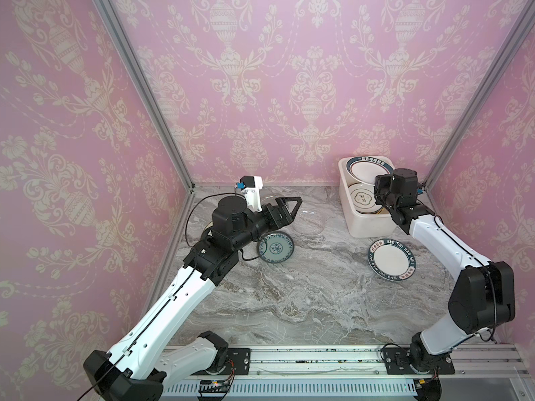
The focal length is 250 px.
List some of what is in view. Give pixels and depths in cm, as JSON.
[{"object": "white plate green lettered rim", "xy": [391, 259], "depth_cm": 98.8}]
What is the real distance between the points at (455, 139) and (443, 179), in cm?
20.2
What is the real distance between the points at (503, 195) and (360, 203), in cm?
49.7
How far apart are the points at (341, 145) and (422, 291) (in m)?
0.66
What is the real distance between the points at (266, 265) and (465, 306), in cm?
65.9
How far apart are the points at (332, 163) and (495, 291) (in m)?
0.81
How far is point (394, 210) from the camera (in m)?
0.68
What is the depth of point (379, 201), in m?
0.81
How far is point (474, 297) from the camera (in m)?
0.45
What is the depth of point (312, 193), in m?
1.21
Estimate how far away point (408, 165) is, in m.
1.19
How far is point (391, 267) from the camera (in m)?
0.95
